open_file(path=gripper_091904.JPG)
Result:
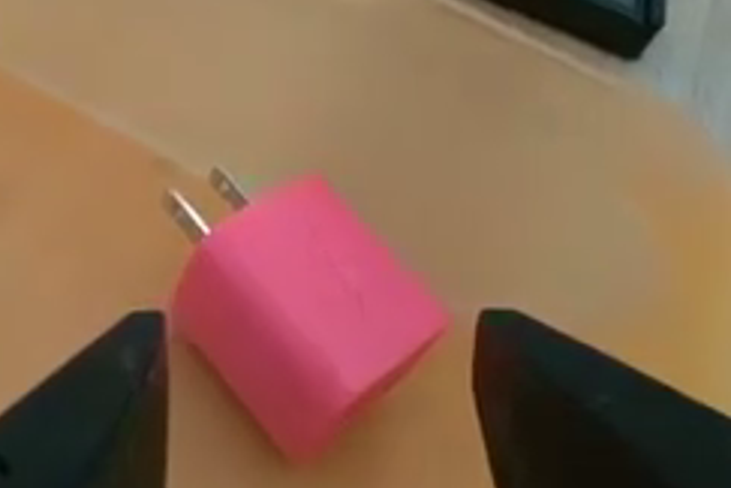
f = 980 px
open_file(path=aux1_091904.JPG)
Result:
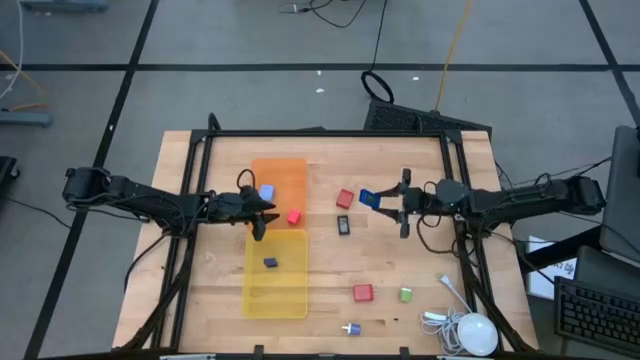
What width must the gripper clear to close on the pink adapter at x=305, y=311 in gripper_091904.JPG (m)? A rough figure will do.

0.04 m

